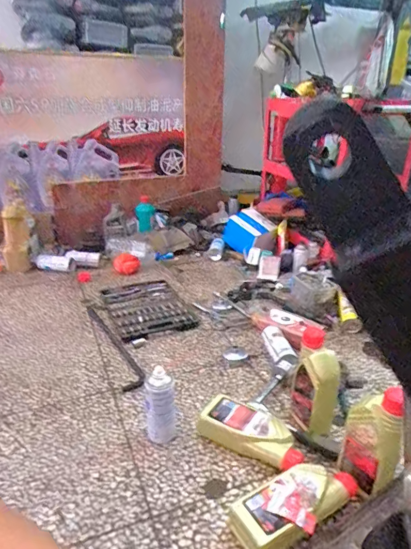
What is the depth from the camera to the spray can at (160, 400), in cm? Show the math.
Edge pixels: (157, 365), (163, 444)
Actual span across the view ≈ 17.8 cm
Span in the image = sqrt((163 - 157)^2 + (444 - 365)^2) = 79 px
Focal length ≈ 410 px
Depth = focal length * actual span / span in the image = 410 * 17.8 / 79 = 92.4 cm
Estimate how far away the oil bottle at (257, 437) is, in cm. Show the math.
Edge pixels: (198, 416), (304, 459)
Actual span across the view ≈ 25.6 cm
Span in the image = sqrt((304 - 198)^2 + (459 - 416)^2) = 114 px
Depth = focal length * actual span / span in the image = 410 * 25.6 / 114 = 92.1 cm
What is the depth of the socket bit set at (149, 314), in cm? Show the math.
Edge pixels: (100, 293), (198, 324)
Actual span across the view ≈ 37.3 cm
Span in the image = sqrt((198 - 100)^2 + (324 - 293)^2) = 103 px
Depth = focal length * actual span / span in the image = 410 * 37.3 / 103 = 148.5 cm
